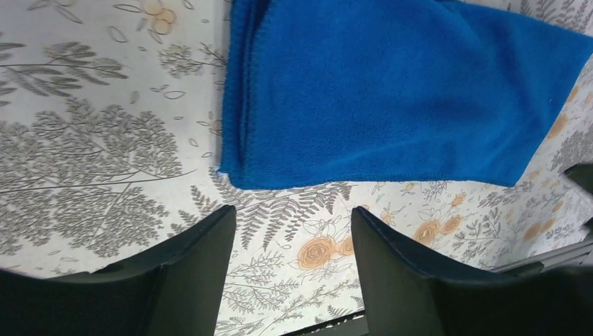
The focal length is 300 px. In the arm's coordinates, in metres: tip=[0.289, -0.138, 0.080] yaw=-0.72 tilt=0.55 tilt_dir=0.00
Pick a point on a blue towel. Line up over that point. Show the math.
Blue towel: pixel (386, 90)
Spot straight below the gripper: (253, 157)
Gap right in the picture ≈ 0.108 m
Gap up in the picture ≈ 0.031 m
Picture right, in the arm's axes = (cos(yaw), sin(yaw)) = (cos(-0.72), sin(-0.72)) = (0.752, -0.659)
Picture up, in the arm's axes = (-sin(yaw), cos(yaw)) = (0.659, 0.752)
Move = gap right × picture right + gap up × picture up = 0.108 × (0.752, -0.659) + 0.031 × (0.659, 0.752) = (0.102, -0.048) m
Target = tip + move = (0.289, -0.138) + (0.102, -0.048) = (0.391, -0.186) m
Distance to move = √(0.102² + (-0.048)²) = 0.113 m
Lined up already (within 0.02 m)? 0.113 ≥ 0.02, so no
